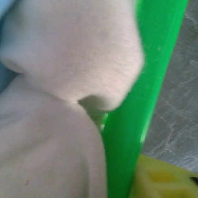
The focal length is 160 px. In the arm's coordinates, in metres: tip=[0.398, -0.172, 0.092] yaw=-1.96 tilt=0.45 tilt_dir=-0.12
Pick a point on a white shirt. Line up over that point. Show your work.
White shirt: pixel (68, 53)
Where the gripper would land: (84, 159)
Error right in the image ≈ -0.003 m
Error up in the image ≈ 0.056 m
Image right, in the arm's axes = (cos(yaw), sin(yaw)) = (cos(-1.96), sin(-1.96)) = (-0.379, -0.925)
Image up, in the arm's axes = (-sin(yaw), cos(yaw)) = (0.925, -0.379)
Move = error right × image right + error up × image up = -0.003 × (-0.379, -0.925) + 0.056 × (0.925, -0.379) = (0.053, -0.018) m
New position = tip + move = (0.398, -0.172) + (0.053, -0.018) = (0.451, -0.190) m
Distance to move = √(0.053² + (-0.018)²) = 0.056 m
Lined up before moving (within 0.02 m)? 0.056 ≥ 0.02, so no
